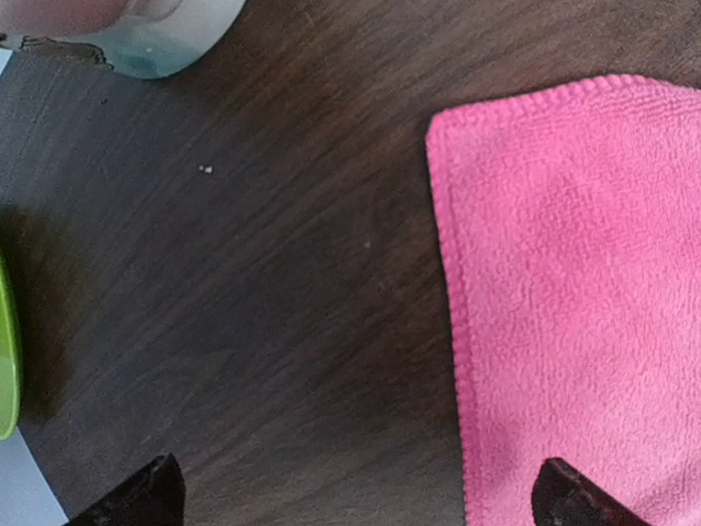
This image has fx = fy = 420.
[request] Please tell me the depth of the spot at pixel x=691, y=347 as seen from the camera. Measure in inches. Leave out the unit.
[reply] 3.4
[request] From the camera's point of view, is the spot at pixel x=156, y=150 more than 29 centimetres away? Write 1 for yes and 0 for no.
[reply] 0
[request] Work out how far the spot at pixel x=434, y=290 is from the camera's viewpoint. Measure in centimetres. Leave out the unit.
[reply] 11.3
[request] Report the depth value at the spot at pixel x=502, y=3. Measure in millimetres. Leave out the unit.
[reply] 99
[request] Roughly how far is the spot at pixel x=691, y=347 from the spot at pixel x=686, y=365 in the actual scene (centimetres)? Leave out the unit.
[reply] 0.5
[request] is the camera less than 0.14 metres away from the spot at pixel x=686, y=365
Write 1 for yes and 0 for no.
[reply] 1
